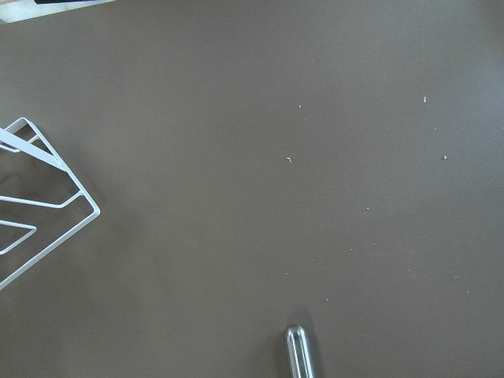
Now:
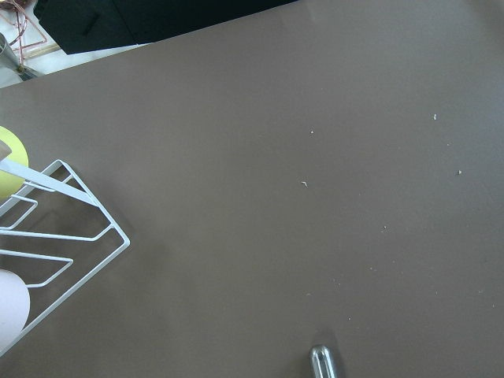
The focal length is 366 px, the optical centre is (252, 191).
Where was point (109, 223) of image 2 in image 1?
[78, 190]
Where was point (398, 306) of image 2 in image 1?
[376, 289]
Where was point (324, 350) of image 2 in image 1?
[300, 330]
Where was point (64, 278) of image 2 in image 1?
[26, 246]
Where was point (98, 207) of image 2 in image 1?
[66, 172]
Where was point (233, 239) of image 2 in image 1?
[211, 214]
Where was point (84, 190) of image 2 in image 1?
[51, 153]
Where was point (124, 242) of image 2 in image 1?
[93, 211]
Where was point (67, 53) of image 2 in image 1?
[37, 2]
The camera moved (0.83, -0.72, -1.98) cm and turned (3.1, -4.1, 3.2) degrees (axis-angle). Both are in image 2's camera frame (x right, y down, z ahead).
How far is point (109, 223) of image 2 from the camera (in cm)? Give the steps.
Match in image 1: (78, 190)
Lens distortion: small
Corrected for the turn = (78, 190) rotated by (-3.1, 4.1, -3.2) degrees = (110, 218)
Disparity in y = 218 - 223 = -5 px, too small to triangulate
Depth ~ 42.2 cm
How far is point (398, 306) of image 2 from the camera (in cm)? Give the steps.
Match in image 1: (376, 289)
Lens distortion: small
Corrected for the turn = (376, 289) rotated by (-3.1, 4.1, -3.2) degrees = (414, 305)
Disparity in x = 414 - 398 = 16 px
Pixels from centre = 414 - 252 = 162 px
Depth = (focal length * move right - pixels from centre * move ahead) / disparity = (366 * 0.83 - 162 * (-1.98)) / 16 = (303.78 - (-320.76)) / 16 = 624.54 / 16 = 39.0 cm
